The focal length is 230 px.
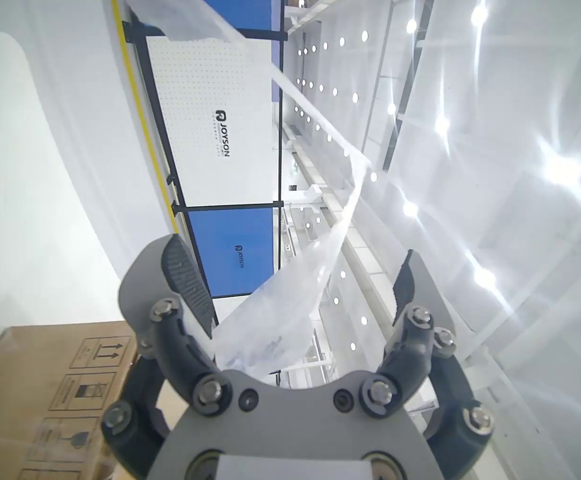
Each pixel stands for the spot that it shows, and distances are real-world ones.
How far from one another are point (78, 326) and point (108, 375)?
0.08m

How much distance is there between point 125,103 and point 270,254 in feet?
7.01

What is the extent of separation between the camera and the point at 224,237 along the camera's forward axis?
2.83 metres

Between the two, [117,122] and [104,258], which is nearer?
[104,258]

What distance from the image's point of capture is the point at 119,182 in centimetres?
149.5

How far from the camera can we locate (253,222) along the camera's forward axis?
275.5 cm

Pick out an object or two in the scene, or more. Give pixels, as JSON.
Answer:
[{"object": "tape", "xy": [292, 299]}]

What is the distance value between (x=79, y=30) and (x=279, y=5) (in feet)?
4.46

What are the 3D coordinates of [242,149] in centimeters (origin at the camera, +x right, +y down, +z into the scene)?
(-46.8, -88.7, 222.2)

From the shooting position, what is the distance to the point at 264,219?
108.51 inches

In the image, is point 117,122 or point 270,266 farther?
point 270,266

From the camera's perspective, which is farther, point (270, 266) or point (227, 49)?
point (270, 266)

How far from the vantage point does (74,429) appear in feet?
0.53

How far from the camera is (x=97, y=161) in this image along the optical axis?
1276 mm

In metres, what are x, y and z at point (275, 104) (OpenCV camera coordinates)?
(-0.139, -1.273, 2.101)

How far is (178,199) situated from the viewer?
7.986 ft

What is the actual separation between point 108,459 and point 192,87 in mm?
2316

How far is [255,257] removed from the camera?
3.10 meters
